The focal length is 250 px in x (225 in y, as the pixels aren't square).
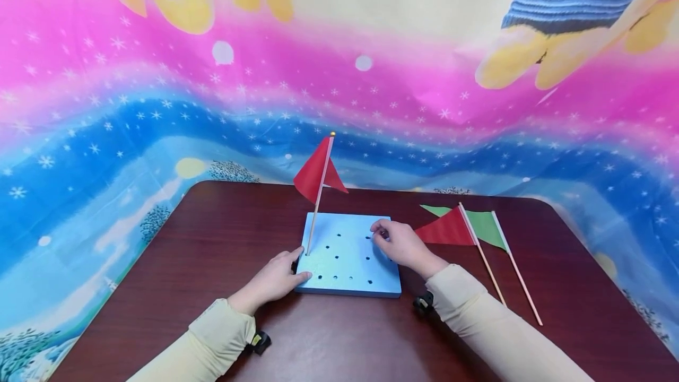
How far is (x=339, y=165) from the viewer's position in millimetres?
659

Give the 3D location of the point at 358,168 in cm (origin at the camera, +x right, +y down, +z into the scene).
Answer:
(6.1, -6.6, 65.7)

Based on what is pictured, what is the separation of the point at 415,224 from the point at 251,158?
1.479 ft

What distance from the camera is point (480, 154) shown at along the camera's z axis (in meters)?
0.61

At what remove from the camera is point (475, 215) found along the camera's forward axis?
2.112 ft

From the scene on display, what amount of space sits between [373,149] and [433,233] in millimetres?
271

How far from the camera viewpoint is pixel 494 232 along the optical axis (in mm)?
604

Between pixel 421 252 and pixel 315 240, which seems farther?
pixel 315 240

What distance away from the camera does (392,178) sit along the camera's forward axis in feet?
2.15

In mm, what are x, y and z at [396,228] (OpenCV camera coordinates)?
(113, 76, 460)

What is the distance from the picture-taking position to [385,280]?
479 mm

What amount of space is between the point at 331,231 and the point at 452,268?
259 mm

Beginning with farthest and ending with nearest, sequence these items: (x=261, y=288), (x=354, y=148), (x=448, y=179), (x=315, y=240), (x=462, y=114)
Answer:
(x=448, y=179) > (x=354, y=148) > (x=315, y=240) > (x=462, y=114) > (x=261, y=288)

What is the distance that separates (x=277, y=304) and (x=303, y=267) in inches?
3.47

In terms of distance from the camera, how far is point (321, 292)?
1.568ft

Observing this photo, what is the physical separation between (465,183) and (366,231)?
34.2 centimetres

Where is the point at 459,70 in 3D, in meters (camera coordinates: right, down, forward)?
(0.203, -0.219, 0.409)

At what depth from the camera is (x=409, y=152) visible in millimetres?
567

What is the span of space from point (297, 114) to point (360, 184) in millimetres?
273

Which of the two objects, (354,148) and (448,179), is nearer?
(354,148)

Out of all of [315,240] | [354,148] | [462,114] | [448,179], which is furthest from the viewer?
[448,179]

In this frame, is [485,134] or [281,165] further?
[281,165]

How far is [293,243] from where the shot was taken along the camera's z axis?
56.9 cm
